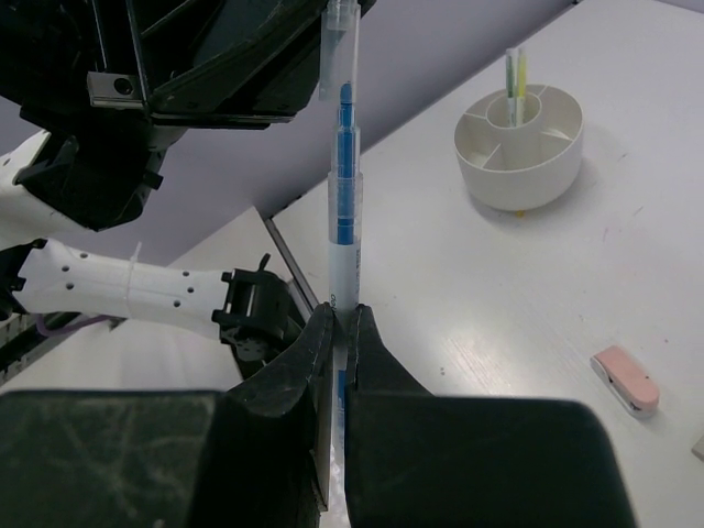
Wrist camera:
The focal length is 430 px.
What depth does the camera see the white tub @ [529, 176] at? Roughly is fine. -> 48 centimeters
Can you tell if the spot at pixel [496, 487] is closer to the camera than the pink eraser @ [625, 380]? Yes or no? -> Yes
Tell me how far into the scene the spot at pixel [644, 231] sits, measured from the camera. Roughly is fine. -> 49 centimeters
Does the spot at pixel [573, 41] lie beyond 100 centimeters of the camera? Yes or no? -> No
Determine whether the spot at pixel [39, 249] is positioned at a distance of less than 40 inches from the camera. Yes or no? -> Yes
